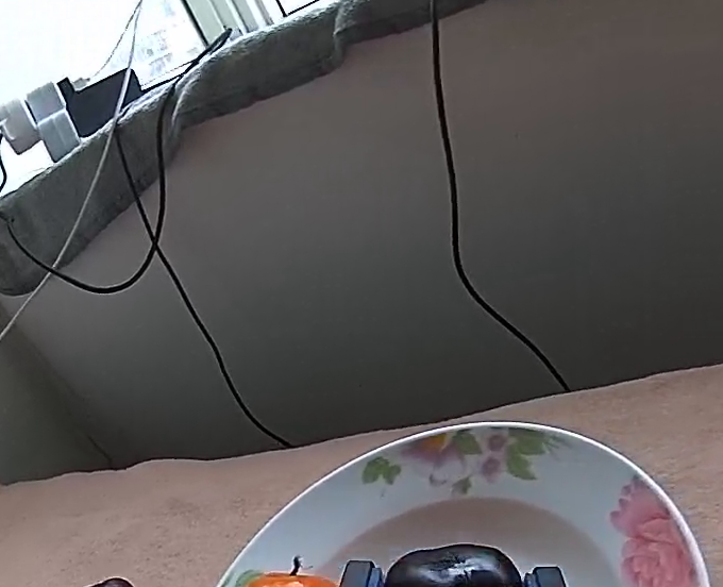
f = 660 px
Input: So how far away from us is point (315, 277) in this picture? Tell me briefly.
Output: Its depth is about 448 mm.
Input: How far does point (254, 563) lie from the point of view of this shot? Tell me briefly.
Output: Close to 235 mm.
Input: Give the depth of point (367, 406) relative to the camera. Tell me briefly.
Output: 495 mm, roughly.
Input: Depth estimate for point (636, 434), please. Tell me briefly.
Output: Its depth is about 238 mm.
Input: Depth of point (705, 82) from the viewer? Tell me briefly.
Output: I'd estimate 310 mm.
Input: Which is the far one, point (678, 412) or point (336, 323)? Tell me briefly.
Output: It would be point (336, 323).
Input: Can you measure point (315, 277) to point (705, 82)? Tell me briefly.
Output: ~276 mm
